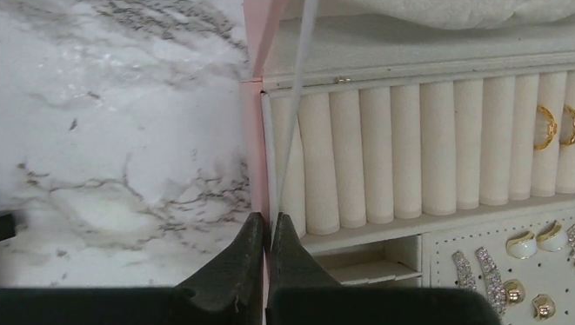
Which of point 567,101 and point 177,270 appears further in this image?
point 177,270

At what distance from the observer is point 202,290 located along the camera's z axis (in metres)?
0.074

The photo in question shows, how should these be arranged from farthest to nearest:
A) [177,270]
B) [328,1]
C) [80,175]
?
[177,270] > [80,175] > [328,1]

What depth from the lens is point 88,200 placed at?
21.1 centimetres

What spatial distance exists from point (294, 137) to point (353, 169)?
3.0cm

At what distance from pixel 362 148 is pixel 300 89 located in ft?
0.124

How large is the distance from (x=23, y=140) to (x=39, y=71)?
0.038 m

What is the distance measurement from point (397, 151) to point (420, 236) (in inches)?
1.56

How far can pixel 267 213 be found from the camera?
0.506ft

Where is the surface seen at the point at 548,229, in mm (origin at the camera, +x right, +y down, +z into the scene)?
(127, 33, 180)

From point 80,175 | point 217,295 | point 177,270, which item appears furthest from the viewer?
point 177,270

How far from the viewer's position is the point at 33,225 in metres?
0.209

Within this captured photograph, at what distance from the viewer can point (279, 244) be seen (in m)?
0.106

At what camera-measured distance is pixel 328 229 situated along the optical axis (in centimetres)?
16.3

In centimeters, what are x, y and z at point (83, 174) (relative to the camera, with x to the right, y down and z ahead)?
(-11.3, 0.7, 20.8)

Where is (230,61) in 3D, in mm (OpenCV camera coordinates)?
(-31, -55, 208)

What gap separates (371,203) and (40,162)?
0.175 m

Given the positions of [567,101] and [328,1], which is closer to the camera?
[328,1]

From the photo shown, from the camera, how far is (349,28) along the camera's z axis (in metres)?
0.157

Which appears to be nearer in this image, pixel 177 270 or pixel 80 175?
pixel 80 175

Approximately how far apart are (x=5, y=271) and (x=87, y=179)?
72 mm

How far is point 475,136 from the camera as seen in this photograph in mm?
170

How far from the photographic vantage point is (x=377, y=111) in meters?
0.162
